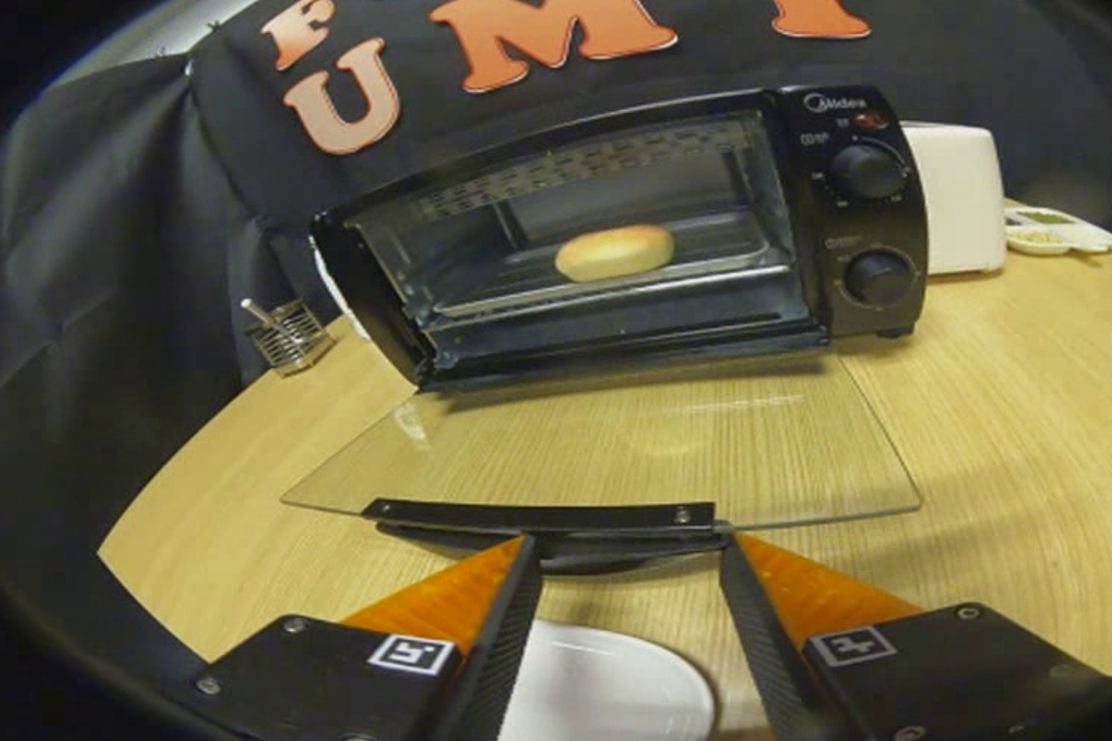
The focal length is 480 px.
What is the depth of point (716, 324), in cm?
28.8
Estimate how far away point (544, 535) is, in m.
0.173
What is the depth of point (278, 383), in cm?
58.8
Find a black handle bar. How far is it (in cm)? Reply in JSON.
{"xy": [541, 516], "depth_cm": 17.9}
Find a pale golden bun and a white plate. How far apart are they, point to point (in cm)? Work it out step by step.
Pale golden bun: at (613, 253), depth ≈ 29.0 cm
White plate: at (597, 722), depth ≈ 12.2 cm
Offset in the image plane ≈ 22.5 cm
Depth offset = 29.0 - 12.2 = 16.8 cm
Distance = √(offset in the image plane² + depth offset²) = √(22.5² + 16.8²) = 28.1 cm
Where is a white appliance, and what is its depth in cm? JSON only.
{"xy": [961, 193], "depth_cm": 29.1}
